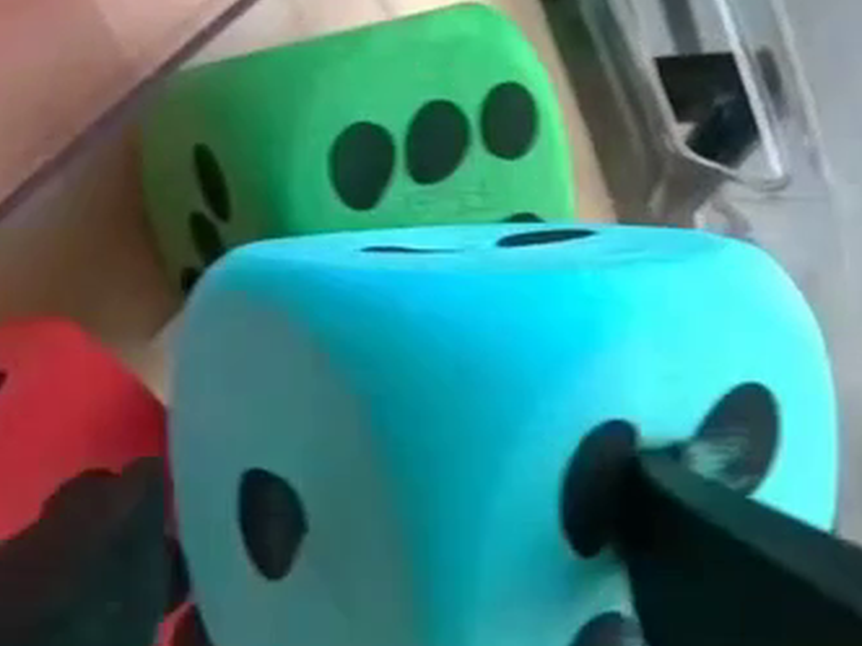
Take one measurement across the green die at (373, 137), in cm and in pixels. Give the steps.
True span ≈ 10.0 cm
Opposite edges: (145, 179), (559, 103)
Span in pixels = √((559 - 145)² + (179 - 103)²) = 421 px
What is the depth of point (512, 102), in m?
0.183
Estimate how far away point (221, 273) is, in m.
0.128
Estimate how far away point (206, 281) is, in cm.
13.1
